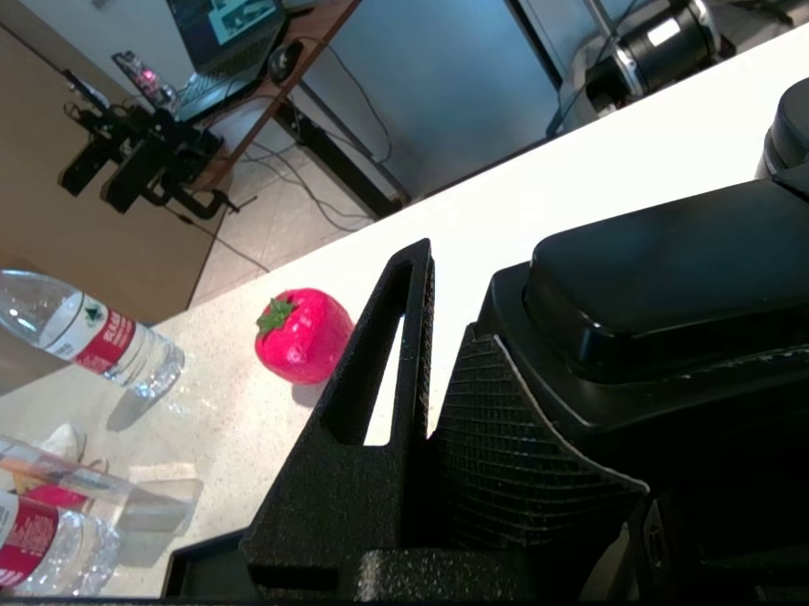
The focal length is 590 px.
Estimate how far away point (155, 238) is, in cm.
269.8
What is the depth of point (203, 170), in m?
1.136
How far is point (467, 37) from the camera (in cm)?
162.8
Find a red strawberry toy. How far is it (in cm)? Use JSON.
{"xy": [300, 335], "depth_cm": 45.2}
